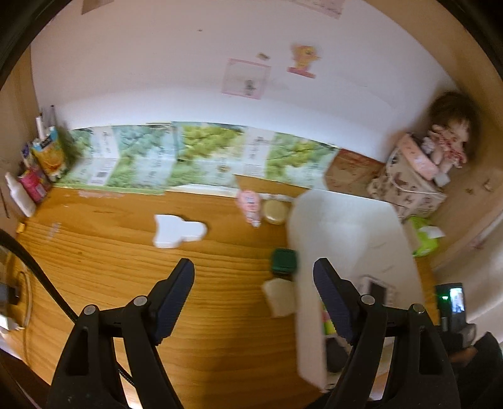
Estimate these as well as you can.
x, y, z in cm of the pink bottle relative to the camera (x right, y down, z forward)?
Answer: (-0.4, -1.1, 35.8)
